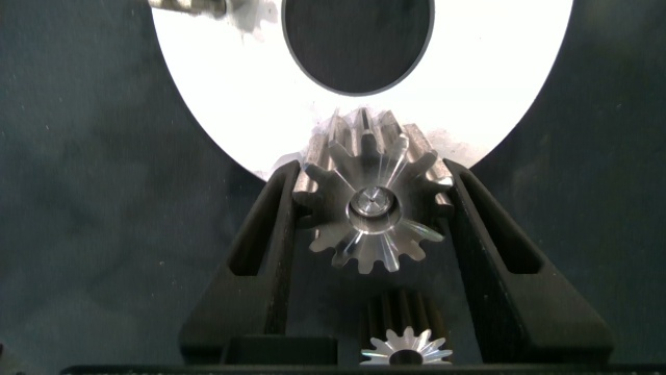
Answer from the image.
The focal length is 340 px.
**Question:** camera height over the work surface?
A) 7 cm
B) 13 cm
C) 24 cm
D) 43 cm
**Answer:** B

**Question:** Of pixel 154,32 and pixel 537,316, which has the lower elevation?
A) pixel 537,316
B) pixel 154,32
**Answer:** B

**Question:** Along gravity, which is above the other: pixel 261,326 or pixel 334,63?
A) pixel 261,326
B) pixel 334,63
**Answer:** A

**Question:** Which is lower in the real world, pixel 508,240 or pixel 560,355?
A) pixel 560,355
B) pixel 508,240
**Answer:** B

